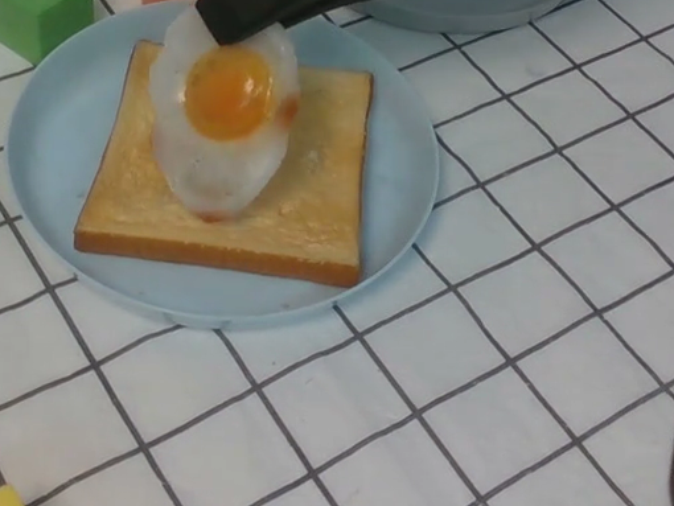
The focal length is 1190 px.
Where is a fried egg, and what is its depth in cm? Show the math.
Position in the image: (222, 86)
Endpoints: (198, 215), (233, 45)
Size in pixels = sqrt((233 - 198)**2 + (215 - 45)**2) = 174 px
Actual size ~ 7.1 cm
Distance from the camera = focal length * actual size / size in pixels = 1190 * 7.1 / 174 = 48.6 cm
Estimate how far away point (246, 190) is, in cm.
48.0
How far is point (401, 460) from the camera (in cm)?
44.7
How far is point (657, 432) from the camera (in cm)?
46.8
